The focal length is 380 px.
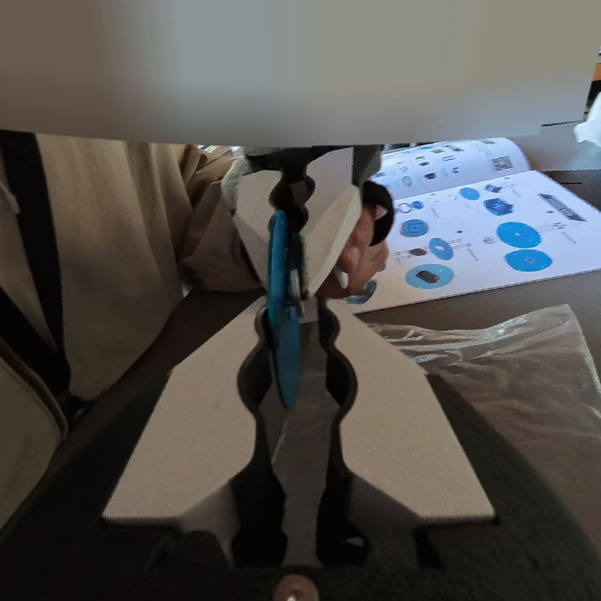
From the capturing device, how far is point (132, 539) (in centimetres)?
5.7

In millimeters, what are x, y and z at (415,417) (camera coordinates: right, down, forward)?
(25, 26, 80)

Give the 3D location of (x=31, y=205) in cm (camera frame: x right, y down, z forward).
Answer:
(-15.5, -5.3, 22.6)

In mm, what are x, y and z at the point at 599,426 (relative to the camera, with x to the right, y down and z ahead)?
(154, 66, 185)

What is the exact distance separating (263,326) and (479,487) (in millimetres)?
76

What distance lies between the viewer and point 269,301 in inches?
4.95

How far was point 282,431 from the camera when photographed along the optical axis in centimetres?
22.6

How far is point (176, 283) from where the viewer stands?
385 mm

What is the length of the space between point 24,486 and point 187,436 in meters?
0.225

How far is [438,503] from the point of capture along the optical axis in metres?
0.061

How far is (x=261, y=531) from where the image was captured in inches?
6.97

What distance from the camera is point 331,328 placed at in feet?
0.390

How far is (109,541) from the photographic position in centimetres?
5.6

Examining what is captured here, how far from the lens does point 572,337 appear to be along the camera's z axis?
22.9 centimetres
